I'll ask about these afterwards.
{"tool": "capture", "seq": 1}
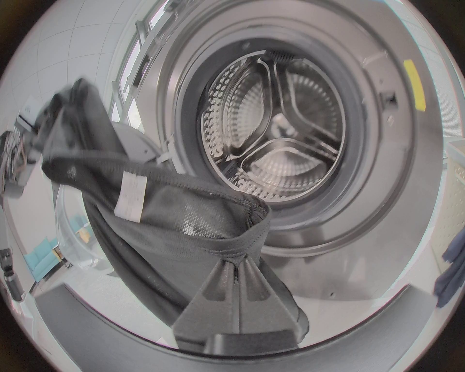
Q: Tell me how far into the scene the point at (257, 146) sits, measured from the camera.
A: approximately 465 millimetres
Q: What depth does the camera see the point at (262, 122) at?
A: approximately 407 millimetres
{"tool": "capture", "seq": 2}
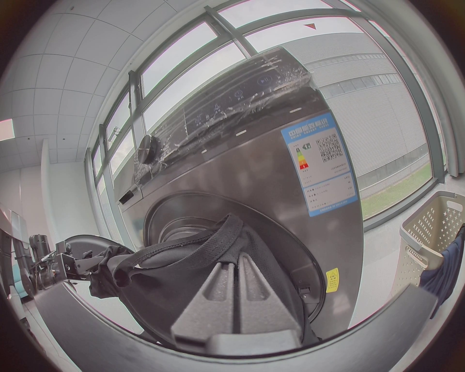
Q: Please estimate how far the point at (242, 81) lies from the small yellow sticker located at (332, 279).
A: approximately 319 millimetres
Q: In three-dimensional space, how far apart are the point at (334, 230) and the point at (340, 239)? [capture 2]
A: approximately 17 millimetres
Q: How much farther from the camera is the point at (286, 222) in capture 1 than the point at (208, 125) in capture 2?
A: 37 millimetres
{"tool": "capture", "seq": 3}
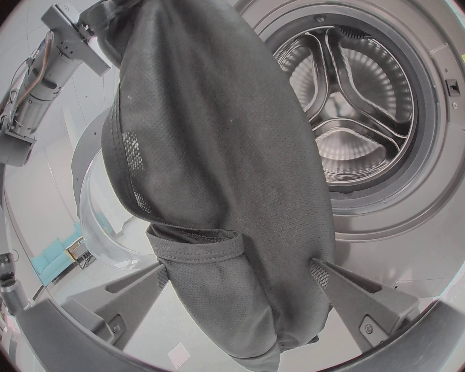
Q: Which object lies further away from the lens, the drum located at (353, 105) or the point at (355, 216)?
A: the drum located at (353, 105)
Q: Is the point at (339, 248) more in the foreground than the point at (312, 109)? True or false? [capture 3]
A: true
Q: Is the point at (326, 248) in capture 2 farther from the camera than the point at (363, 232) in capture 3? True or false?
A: false
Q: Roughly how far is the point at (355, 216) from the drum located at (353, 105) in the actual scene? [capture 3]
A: approximately 330 millimetres
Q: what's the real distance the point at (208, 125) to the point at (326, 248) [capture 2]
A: approximately 233 millimetres
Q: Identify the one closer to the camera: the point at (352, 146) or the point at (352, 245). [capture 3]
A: the point at (352, 245)
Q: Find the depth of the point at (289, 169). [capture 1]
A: approximately 436 millimetres
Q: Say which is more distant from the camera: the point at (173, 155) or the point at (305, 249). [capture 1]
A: the point at (173, 155)
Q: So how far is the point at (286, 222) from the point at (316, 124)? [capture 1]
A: approximately 332 millimetres
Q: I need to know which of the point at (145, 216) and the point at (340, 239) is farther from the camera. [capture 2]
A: the point at (145, 216)
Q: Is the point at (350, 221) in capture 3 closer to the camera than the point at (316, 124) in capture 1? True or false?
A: true
